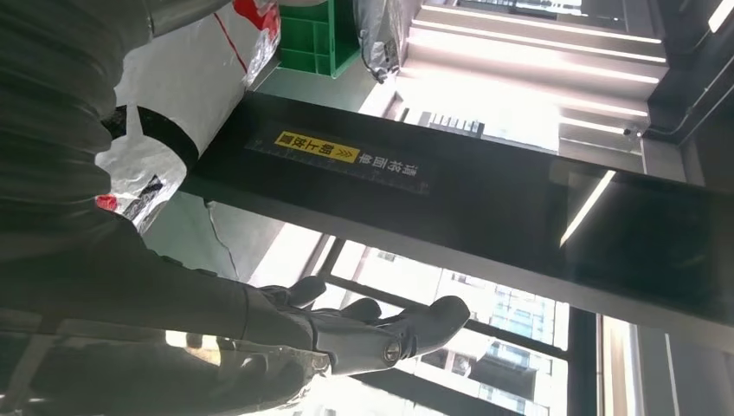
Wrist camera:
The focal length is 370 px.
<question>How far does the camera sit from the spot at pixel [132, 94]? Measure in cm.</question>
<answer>30.4 cm</answer>
